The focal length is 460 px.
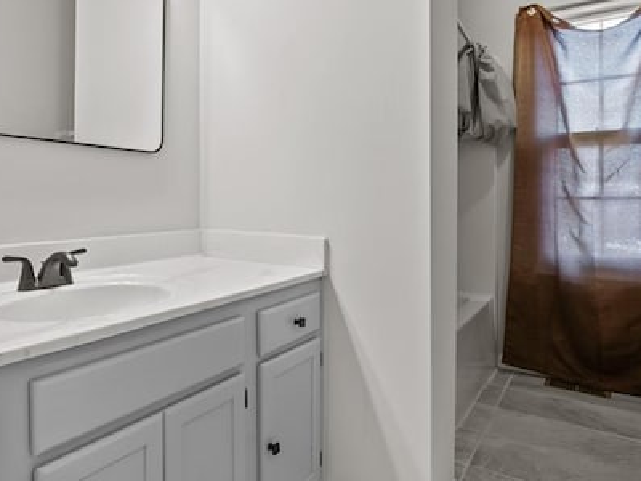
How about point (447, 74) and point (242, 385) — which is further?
point (447, 74)

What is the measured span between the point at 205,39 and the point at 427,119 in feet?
3.23

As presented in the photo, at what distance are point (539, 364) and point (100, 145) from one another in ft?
8.96

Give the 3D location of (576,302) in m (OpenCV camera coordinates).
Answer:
(1.40, 0.33, 2.89)

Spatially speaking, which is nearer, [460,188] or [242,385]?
[242,385]

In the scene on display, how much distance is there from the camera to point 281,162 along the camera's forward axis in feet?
5.29

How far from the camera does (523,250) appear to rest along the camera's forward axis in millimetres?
2970

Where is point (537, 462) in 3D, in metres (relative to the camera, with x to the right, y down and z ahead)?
(0.83, 0.87, 2.06)

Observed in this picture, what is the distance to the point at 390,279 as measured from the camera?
4.80 feet

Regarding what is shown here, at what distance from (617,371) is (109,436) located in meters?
2.81

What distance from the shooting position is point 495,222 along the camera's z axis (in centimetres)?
305

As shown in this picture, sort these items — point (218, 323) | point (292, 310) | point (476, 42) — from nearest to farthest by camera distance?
point (218, 323)
point (292, 310)
point (476, 42)

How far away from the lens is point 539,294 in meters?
2.96

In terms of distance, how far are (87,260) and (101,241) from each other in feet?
0.26

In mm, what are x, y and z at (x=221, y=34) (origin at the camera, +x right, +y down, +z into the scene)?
(-393, -816, 1718)

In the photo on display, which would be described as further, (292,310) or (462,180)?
(462,180)

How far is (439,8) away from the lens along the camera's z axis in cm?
141

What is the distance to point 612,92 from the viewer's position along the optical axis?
2738 mm

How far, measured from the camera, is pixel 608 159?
9.04 feet

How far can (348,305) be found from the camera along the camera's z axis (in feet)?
5.04

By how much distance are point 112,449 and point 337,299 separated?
85 cm

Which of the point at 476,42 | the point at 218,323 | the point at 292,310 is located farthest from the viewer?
the point at 476,42

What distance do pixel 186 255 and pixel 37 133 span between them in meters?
0.71
